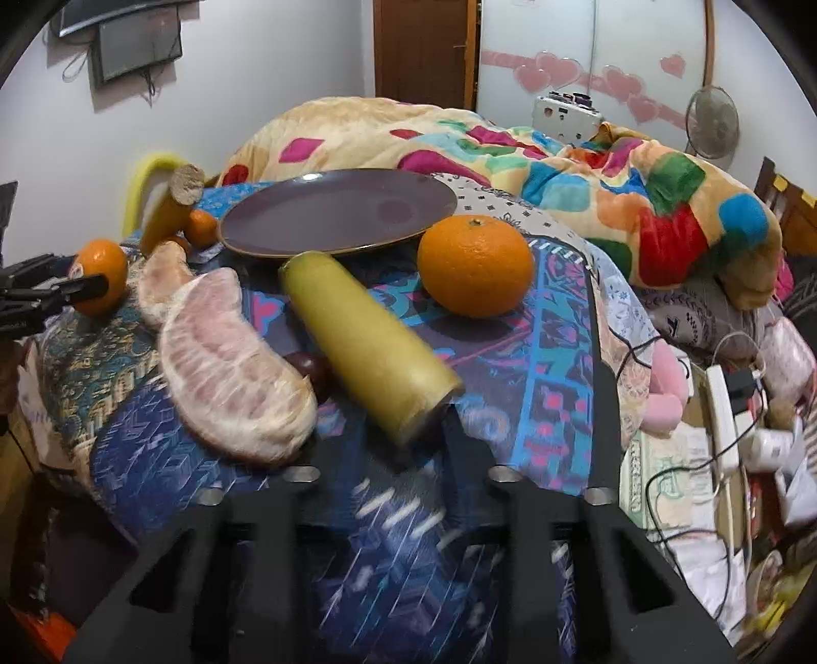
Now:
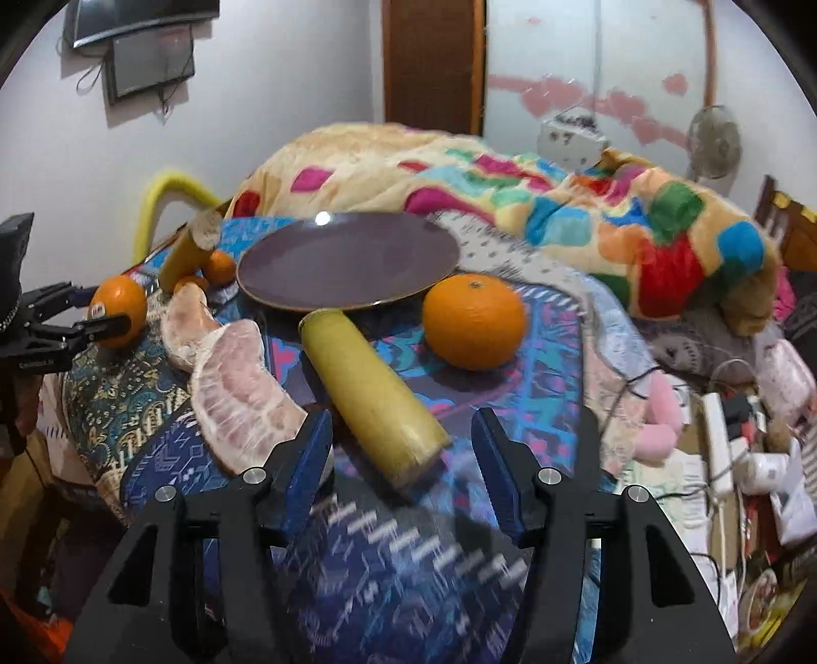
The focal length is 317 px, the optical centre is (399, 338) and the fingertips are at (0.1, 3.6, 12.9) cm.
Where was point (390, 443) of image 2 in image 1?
[390, 391]
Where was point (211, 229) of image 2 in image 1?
[192, 184]
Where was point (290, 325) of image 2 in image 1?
[274, 277]
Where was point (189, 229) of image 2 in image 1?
[169, 186]
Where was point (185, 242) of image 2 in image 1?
[164, 199]
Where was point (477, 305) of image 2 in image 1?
[479, 241]
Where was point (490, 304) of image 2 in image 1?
[493, 240]
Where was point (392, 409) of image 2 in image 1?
[391, 354]
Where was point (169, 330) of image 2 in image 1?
[145, 289]
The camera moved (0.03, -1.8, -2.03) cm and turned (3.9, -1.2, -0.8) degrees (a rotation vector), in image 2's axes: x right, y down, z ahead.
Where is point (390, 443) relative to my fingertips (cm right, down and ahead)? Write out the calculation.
In image 1: (390, 391)
Lens distortion: too large to triangulate
Depth by eye ≈ 11.7 cm
Right of the camera = (x − centre x) × depth ÷ focal length = (390 − 399) × 11.7 ÷ 317 = -0.3 cm
Down from the camera = (y − centre y) × depth ÷ focal length = (443 − 338) × 11.7 ÷ 317 = 3.9 cm
Offset = (right, down, depth) − fingertips = (-0.3, 3.9, 11.7) − (0.1, 3.6, 12.9) = (-0.4, 0.3, -1.2) cm
If I closed now, would that point be between the fingertips? yes
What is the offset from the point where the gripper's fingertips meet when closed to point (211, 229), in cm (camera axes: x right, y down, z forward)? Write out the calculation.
In image 1: (192, 184)
Lens distortion: too large to triangulate
Depth by eye ≈ 20.9 cm
Right of the camera ≈ -14.9 cm
Down from the camera ≈ -8.7 cm
Offset = (right, down, depth) − fingertips = (-14.9, -8.7, 20.9) − (0.1, 3.6, 12.9) = (-15.0, -12.3, 8.0) cm
If I closed now, would that point be between the fingertips? no
